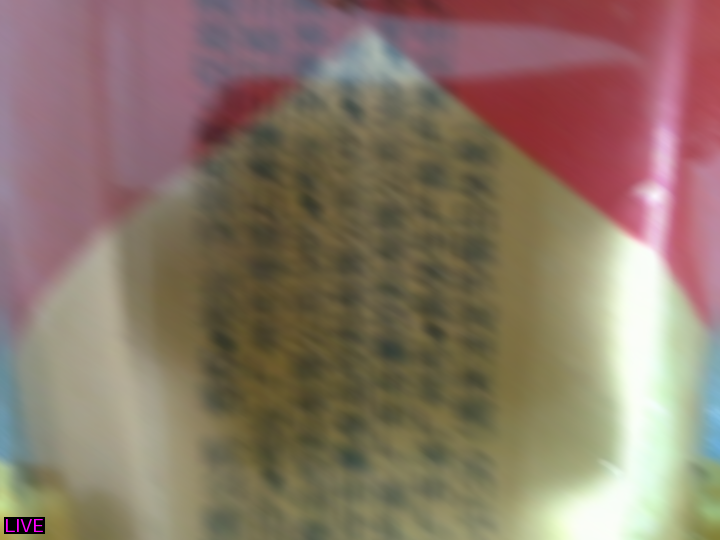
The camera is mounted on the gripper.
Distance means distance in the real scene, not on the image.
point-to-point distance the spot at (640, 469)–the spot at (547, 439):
11 millimetres
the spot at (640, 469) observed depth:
55 millimetres
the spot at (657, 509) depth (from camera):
55 millimetres
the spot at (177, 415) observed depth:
58 millimetres
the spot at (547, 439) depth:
59 millimetres
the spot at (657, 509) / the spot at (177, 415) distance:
63 millimetres
